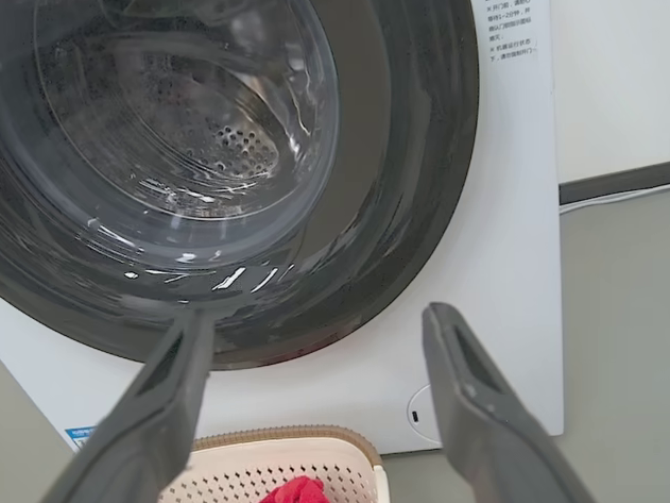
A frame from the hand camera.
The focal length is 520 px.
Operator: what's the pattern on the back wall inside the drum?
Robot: It has a cluster of small round holes.
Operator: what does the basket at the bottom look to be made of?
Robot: Plastic
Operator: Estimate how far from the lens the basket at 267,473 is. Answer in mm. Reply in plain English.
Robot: Around 534 millimeters.
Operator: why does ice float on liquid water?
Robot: Water expands as it freezes, so ice is less dense than liquid water.
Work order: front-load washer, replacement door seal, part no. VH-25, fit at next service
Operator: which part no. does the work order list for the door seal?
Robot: The work order lists part no. VH-25 for the door seal.
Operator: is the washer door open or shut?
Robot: Shut
